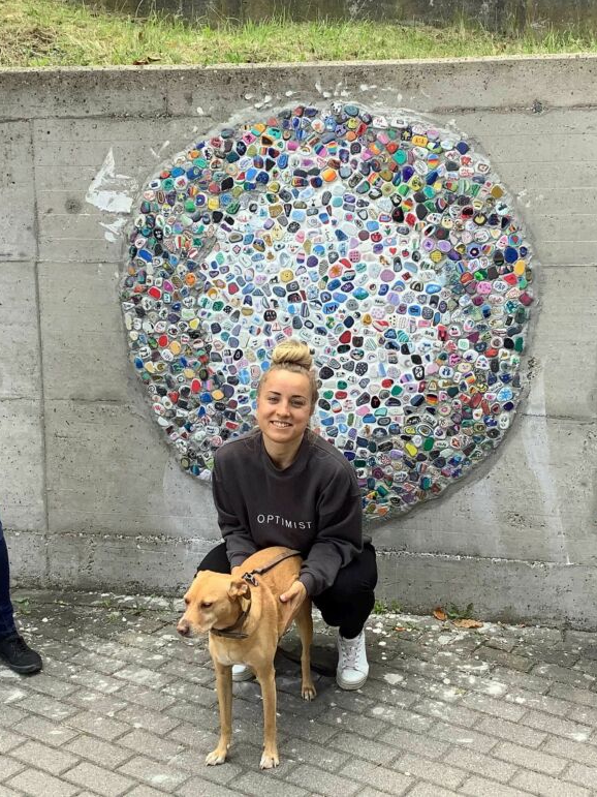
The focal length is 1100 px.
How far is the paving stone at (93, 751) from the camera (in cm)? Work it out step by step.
Edges: (70, 740), (124, 761)
Physical span ≈ 18.4 cm
Apparent span = √((124 − 70)² + (761 − 740)²) = 58 px
Depth = focal length × physical span / apparent span = 1100 × 18.4 / 58 = 349.0 cm
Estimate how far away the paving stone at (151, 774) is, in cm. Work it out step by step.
Edges: (123, 766), (187, 776)
Physical span ≈ 19.7 cm
Apparent span = √((187 − 123)² + (776 − 766)²) = 65 px
Depth = focal length × physical span / apparent span = 1100 × 19.7 / 65 = 333.4 cm
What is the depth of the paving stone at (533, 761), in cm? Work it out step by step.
Edges: (490, 768), (568, 768)
Physical span ≈ 24.3 cm
Apparent span = 568 − 490 = 78 px
Depth = focal length × physical span / apparent span = 1100 × 24.3 / 78 = 342.7 cm
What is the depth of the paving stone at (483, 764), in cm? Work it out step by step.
Edges: (441, 760), (515, 761)
Physical span ≈ 22.7 cm
Apparent span = √((515 − 441)² + (761 − 760)²) = 74 px
Depth = focal length × physical span / apparent span = 1100 × 22.7 / 74 = 337.4 cm
